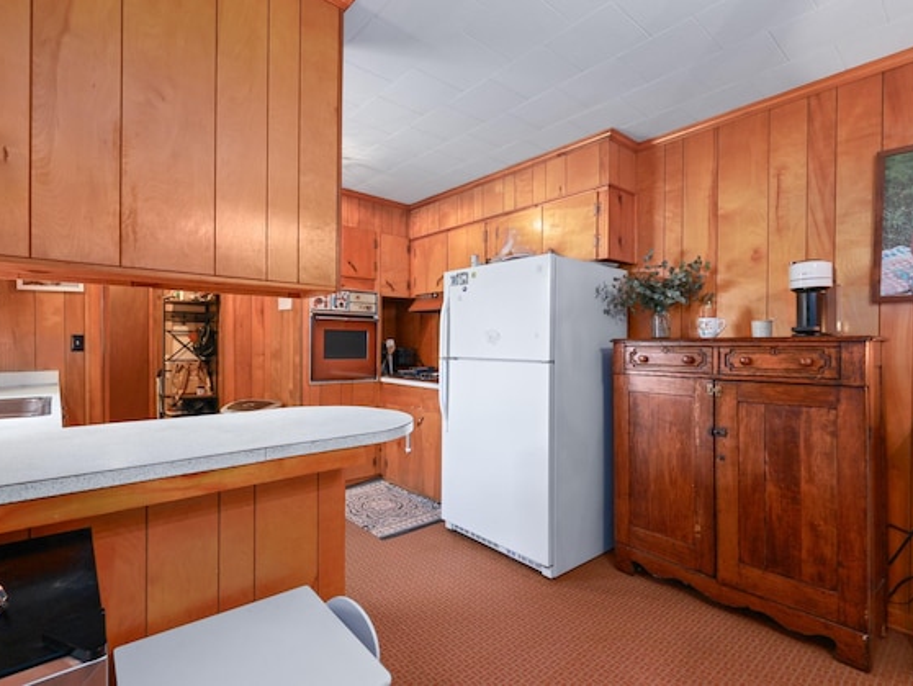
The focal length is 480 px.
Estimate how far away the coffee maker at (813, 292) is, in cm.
213.3
